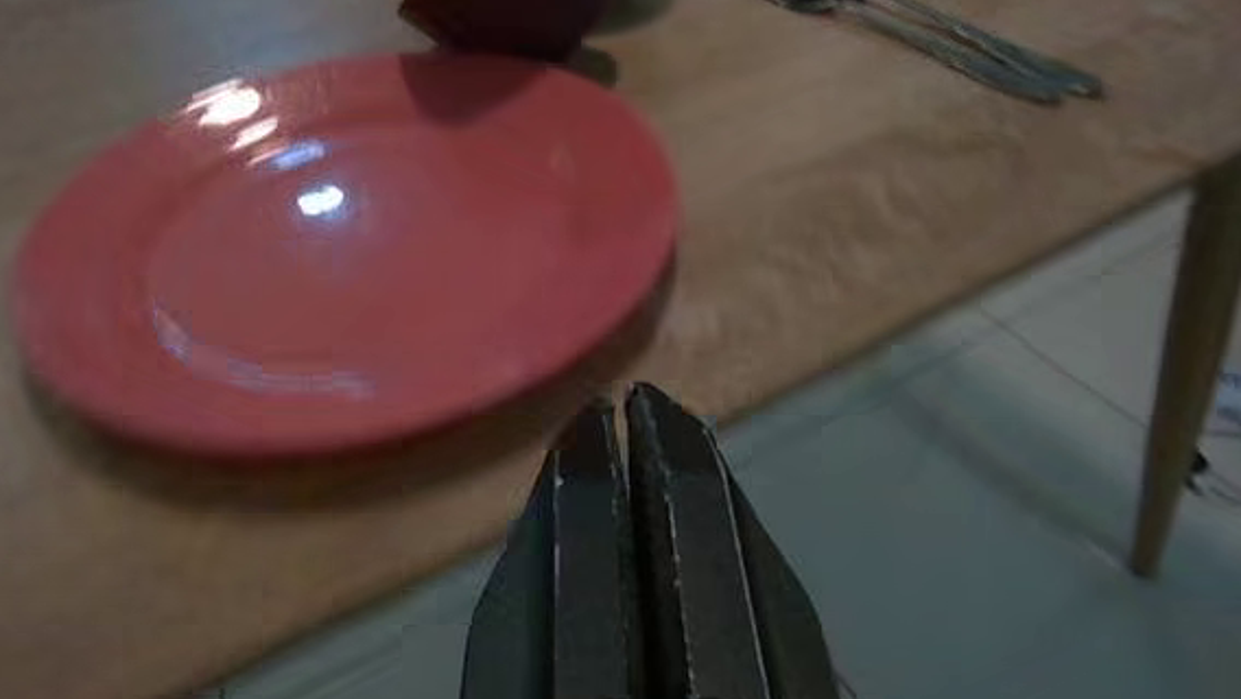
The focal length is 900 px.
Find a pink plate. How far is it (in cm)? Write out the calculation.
Position in the image: (331, 256)
Opposite edges: (17, 319), (672, 188)
Size in the image = sqrt((672 - 17)**2 + (319 - 188)**2) = 668 px
True size ~ 19.7 cm
Distance = focal length * true size / size in the image = 900 * 19.7 / 668 = 26.5 cm
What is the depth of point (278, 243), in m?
0.286
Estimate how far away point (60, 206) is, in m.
0.298
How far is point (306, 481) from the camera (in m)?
0.221
